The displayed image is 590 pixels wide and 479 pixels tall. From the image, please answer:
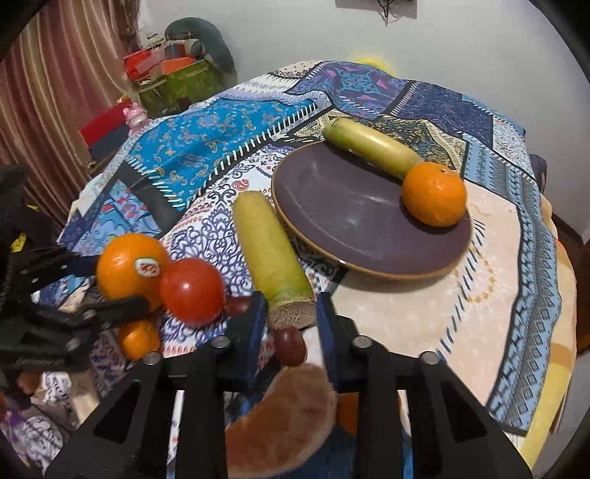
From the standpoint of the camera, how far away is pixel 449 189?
0.488 ft

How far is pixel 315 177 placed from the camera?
0.730ft

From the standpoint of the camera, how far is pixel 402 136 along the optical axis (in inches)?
10.90

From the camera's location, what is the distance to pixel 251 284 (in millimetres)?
167

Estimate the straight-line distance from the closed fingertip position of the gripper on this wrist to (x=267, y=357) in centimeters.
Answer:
4.0

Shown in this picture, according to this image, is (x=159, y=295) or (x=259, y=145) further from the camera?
(x=259, y=145)

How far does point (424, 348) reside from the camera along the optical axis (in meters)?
0.13

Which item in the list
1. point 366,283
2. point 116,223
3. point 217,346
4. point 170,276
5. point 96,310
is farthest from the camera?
point 116,223

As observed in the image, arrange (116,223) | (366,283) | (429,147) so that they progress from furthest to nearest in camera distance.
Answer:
1. (429,147)
2. (116,223)
3. (366,283)

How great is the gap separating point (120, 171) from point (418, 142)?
457 mm

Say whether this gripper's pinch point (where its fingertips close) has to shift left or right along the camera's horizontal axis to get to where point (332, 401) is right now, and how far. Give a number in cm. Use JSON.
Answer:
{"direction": "right", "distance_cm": 2.3}

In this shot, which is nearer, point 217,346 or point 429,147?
point 217,346

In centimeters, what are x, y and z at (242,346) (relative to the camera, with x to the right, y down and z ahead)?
(-1.7, 3.9, 7.9)

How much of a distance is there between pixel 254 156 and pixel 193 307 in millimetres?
192

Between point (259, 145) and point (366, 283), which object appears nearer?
point (366, 283)

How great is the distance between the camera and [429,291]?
0.15 meters

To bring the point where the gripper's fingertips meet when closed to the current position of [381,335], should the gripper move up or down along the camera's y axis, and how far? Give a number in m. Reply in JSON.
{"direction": "down", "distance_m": 0.025}

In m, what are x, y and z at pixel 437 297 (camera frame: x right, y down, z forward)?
(0.115, 0.041, 0.145)

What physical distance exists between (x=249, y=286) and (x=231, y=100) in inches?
16.37

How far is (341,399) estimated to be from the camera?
10.3 centimetres

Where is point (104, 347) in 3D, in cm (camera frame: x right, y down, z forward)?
(-15.3, 8.6, 12.8)

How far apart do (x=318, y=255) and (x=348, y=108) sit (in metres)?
0.30

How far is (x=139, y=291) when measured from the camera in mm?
131

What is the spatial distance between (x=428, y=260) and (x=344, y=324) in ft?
0.33

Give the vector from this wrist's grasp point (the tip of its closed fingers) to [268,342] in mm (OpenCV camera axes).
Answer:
(-14, 29, 12)

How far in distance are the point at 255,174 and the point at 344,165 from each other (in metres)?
0.10

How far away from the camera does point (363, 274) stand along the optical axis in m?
0.16
